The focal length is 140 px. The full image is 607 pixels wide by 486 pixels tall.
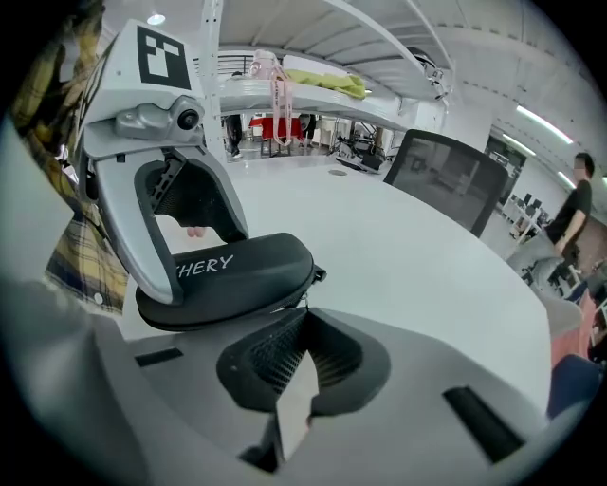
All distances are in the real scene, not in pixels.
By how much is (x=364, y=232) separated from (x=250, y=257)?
0.621ft

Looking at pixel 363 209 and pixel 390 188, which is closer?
pixel 363 209

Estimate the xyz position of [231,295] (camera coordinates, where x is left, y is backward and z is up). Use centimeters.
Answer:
(5.0, -8.6, -3.9)

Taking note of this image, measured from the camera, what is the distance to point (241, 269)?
0.093 m

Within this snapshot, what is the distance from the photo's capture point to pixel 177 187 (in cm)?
10.8

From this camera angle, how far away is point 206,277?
8.3 cm

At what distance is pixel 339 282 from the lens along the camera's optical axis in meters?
0.162

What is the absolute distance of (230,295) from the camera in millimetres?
86

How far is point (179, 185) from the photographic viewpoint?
0.107 m

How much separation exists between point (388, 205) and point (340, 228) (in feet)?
0.519

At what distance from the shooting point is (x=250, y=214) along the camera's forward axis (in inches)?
10.11

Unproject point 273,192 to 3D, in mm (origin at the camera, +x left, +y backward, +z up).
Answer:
(77, -323, 108)

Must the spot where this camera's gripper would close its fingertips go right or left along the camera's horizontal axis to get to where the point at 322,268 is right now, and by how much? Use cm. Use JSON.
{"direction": "right", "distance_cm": 2.8}

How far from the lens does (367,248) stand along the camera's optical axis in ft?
0.664

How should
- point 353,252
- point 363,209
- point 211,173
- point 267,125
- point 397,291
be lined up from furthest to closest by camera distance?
point 267,125, point 363,209, point 353,252, point 397,291, point 211,173

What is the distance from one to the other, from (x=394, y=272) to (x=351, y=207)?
158 millimetres

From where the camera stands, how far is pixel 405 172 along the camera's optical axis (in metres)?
0.546

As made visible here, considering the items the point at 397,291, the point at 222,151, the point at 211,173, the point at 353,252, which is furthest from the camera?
the point at 222,151

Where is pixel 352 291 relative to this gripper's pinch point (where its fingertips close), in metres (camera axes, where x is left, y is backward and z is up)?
(-0.059, -0.047, -0.008)

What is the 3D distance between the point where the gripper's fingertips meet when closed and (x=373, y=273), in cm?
11.3

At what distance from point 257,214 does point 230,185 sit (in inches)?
4.97

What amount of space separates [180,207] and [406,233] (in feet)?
1.112

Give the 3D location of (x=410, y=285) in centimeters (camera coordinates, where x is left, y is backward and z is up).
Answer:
(-13.4, -15.6, -6.1)

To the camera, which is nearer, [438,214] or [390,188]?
[438,214]

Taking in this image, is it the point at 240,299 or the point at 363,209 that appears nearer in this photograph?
the point at 240,299

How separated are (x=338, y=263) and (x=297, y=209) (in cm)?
13.9

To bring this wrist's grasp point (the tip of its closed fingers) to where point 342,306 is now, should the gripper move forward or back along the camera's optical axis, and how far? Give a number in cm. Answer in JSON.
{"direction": "forward", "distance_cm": 3.4}
